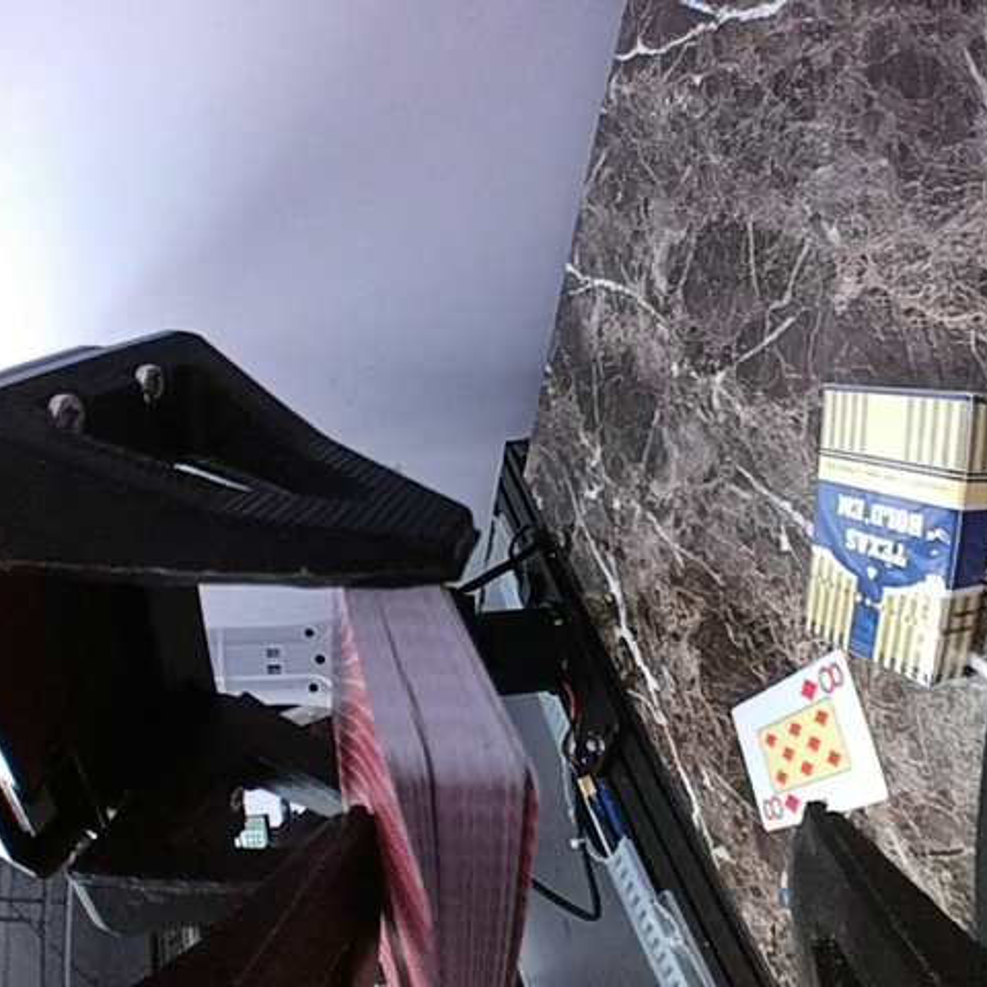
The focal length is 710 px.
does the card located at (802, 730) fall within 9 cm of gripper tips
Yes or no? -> no
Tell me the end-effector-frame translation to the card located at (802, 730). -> 9.1 cm to the right / 12.3 cm down / 14.6 cm forward
